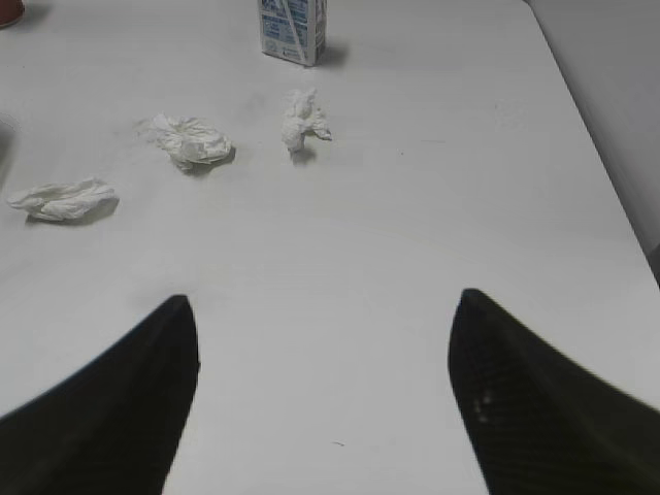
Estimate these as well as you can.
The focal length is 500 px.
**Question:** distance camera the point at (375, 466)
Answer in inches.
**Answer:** 11.7 in.

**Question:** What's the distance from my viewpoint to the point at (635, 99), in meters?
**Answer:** 0.465 m.

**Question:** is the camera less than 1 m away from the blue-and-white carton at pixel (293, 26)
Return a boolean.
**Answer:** True

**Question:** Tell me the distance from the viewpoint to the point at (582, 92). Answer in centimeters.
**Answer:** 54.6 cm.

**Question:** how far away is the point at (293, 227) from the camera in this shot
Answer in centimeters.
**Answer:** 40.6 cm.

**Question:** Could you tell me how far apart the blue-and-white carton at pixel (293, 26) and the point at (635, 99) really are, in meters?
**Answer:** 0.330 m.

